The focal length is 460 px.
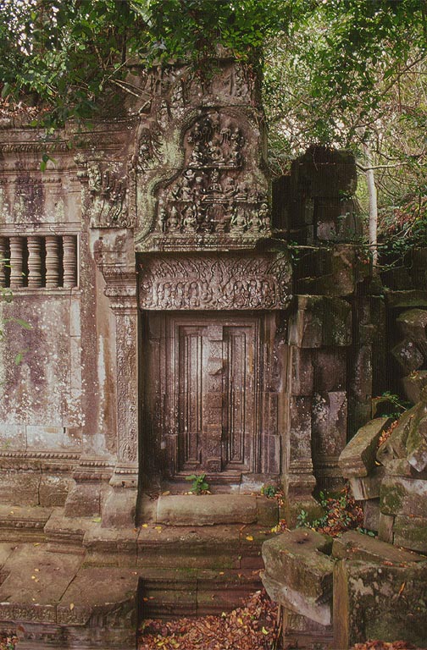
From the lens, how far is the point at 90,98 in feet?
15.6

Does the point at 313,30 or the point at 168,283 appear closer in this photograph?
the point at 168,283

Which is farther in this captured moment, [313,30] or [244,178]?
[313,30]

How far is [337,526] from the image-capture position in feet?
15.0

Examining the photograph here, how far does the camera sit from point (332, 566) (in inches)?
143

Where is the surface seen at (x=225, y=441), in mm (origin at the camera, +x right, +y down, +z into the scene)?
(143, 1356, 5328)

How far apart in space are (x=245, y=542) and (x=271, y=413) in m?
1.37

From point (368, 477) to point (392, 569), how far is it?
978mm

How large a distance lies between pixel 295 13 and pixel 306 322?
3.48 meters

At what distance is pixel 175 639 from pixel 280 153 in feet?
21.9

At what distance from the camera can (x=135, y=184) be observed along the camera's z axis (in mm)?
4754

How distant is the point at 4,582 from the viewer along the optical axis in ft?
14.3

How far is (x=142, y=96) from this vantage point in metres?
4.72

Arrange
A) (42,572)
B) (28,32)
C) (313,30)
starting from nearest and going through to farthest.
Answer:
(28,32), (42,572), (313,30)

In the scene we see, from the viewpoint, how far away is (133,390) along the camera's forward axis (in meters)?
4.95

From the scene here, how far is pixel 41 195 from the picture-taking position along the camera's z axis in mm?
5285

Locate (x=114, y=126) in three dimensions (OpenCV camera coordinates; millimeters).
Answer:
(-1029, -2072, 4773)

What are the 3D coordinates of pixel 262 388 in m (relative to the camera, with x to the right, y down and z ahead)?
(0.56, 0.72, 5.25)

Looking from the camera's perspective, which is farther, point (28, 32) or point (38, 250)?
point (38, 250)

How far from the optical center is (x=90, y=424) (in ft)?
16.8

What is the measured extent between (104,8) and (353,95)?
4.54 meters

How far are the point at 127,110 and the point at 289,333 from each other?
292 centimetres

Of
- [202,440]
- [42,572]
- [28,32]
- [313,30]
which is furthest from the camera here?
[313,30]
